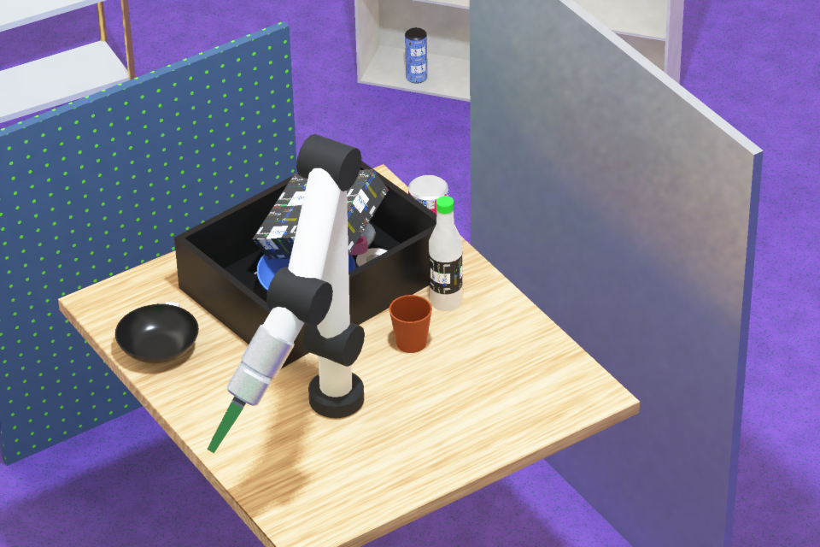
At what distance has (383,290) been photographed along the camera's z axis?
5.02 metres

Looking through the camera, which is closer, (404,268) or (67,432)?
(404,268)

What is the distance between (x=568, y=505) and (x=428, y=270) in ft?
2.63

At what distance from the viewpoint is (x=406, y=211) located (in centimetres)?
512.3

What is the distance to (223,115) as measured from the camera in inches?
219.61

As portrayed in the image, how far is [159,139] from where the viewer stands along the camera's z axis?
5.51 metres

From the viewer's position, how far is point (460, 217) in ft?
20.92

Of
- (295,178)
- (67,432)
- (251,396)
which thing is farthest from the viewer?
(67,432)

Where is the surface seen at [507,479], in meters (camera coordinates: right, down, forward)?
(0.201, 0.423, 5.713)

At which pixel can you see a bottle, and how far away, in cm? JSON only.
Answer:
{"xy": [445, 259], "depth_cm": 496.6}

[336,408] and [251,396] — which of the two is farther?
[336,408]

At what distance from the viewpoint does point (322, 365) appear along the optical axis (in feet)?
15.70

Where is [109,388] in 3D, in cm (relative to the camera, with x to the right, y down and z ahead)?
(-63.0, 24.1, 581.7)

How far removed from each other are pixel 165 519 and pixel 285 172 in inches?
29.89

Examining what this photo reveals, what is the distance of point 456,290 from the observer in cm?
502.1

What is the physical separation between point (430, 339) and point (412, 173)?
5.119 feet

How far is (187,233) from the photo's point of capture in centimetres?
503.9

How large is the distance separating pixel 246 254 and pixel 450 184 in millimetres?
1376

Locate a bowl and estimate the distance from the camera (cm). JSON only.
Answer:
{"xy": [156, 332], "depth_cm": 500.6}
